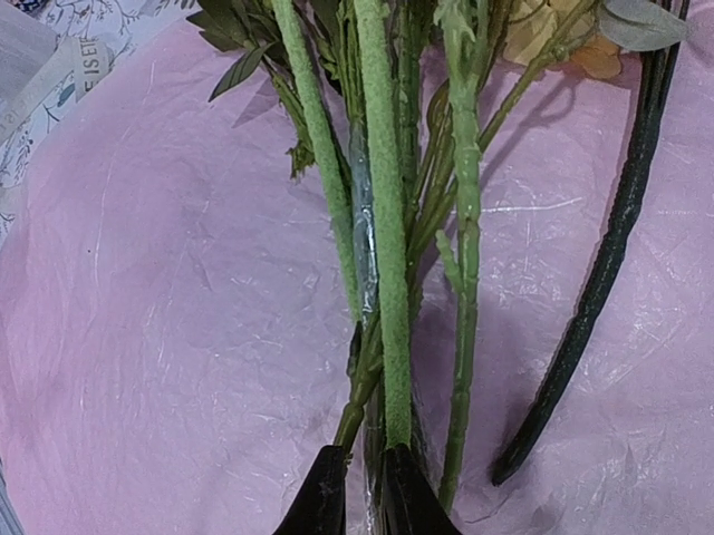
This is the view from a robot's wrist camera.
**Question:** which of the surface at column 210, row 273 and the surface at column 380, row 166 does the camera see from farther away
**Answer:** The surface at column 210, row 273.

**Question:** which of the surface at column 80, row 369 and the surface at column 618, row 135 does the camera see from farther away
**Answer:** The surface at column 80, row 369.

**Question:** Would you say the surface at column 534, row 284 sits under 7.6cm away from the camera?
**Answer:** Nope.

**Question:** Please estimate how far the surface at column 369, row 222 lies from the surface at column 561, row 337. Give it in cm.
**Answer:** ~6.8cm.

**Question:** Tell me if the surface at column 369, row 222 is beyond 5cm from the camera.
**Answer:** Yep.

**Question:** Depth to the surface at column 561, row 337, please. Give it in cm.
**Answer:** ~10.3cm.

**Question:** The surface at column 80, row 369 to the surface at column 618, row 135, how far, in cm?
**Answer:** ~26.0cm.

